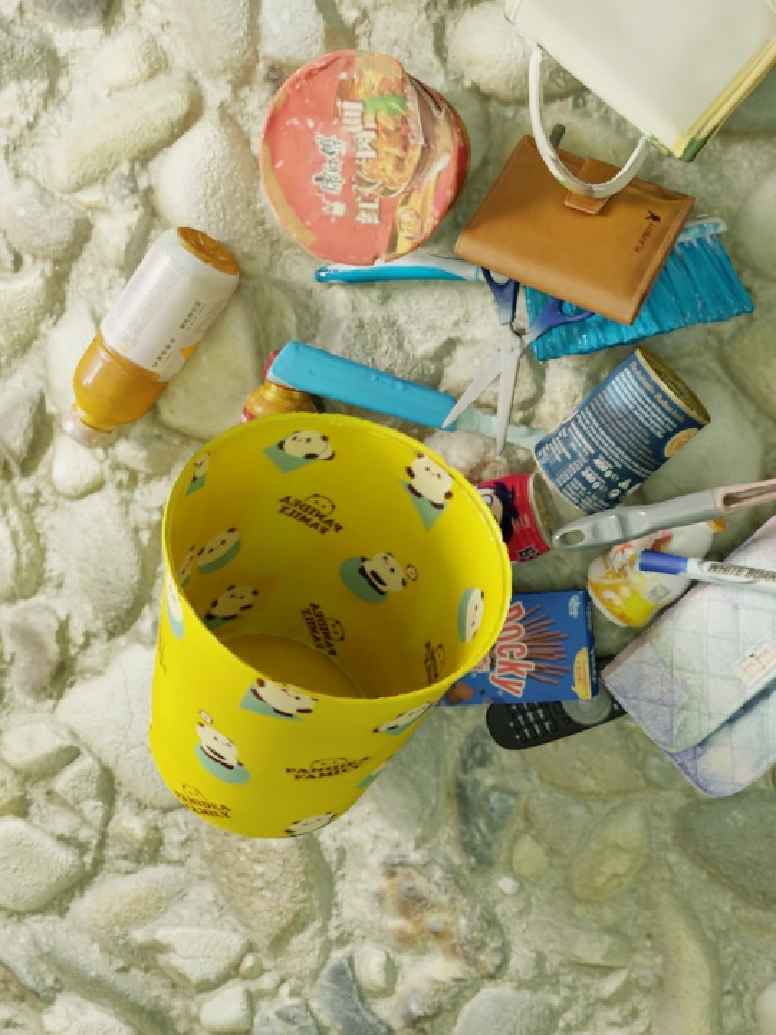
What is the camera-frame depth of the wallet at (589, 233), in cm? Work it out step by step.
Opposite edges: (485, 195), (663, 266)
Real size parallel to the image plane ≈ 12.9 cm
Size in pixels = √((663 − 485)² + (266 − 195)²) = 192 px
Focal length ≈ 1320 px
Depth = focal length × real size / size in pixels = 1320 × 12.9 / 192 = 88.7 cm
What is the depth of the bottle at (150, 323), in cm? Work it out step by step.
Opposite edges: (211, 237), (81, 442)
Real size parallel to the image plane ≈ 18.7 cm
Size in pixels = √((211 − 81)² + (442 − 237)²) = 243 px
Depth = focal length × real size / size in pixels = 1320 × 18.7 / 243 = 101.6 cm
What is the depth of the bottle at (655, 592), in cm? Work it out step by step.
Opposite edges: (606, 618), (723, 520)
Real size parallel to the image plane ≈ 11.3 cm
Size in pixels = √((723 − 606)² + (618 − 520)²) = 153 px
Depth = focal length × real size / size in pixels = 1320 × 11.3 / 153 = 97.5 cm
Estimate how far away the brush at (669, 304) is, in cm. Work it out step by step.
Opposite edges: (315, 277), (726, 227)
Real size parallel to the image plane ≈ 29.9 cm
Size in pixels = √((726 − 315)² + (277 − 227)²) = 414 px
Depth = focal length × real size / size in pixels = 1320 × 29.9 / 414 = 95.3 cm
